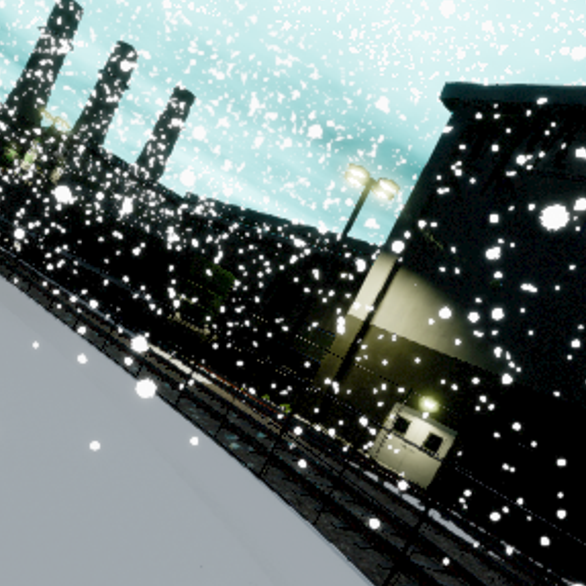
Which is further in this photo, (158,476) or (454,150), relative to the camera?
(454,150)

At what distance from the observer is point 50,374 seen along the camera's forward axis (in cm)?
1143

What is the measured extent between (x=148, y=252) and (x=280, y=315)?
388 inches

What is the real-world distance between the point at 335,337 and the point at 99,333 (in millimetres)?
12315

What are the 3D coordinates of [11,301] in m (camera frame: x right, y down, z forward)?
(-9.22, 0.29, 20.33)

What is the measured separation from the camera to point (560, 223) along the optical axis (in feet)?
11.0

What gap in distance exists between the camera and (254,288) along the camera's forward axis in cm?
3773

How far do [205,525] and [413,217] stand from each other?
23777mm

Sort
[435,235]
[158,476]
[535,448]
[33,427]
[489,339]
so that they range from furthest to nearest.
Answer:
[435,235] → [489,339] → [535,448] → [158,476] → [33,427]

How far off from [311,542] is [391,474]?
12208 millimetres

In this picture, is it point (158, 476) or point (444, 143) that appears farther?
point (444, 143)

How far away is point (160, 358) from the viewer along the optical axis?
2170cm

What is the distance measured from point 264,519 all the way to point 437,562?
4.62m

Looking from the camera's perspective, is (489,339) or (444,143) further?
(444,143)

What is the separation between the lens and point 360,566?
10.1 m

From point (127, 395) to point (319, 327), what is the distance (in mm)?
19849

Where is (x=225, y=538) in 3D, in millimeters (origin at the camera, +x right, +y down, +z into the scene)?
(-824, 2983, 7560)

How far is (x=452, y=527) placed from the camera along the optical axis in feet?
58.8

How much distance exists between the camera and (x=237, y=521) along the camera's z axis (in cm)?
915

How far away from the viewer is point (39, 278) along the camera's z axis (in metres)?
29.5

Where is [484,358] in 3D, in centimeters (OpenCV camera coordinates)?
(702, 265, 2583)

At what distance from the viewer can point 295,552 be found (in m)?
9.07

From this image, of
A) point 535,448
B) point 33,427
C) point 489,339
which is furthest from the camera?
point 489,339
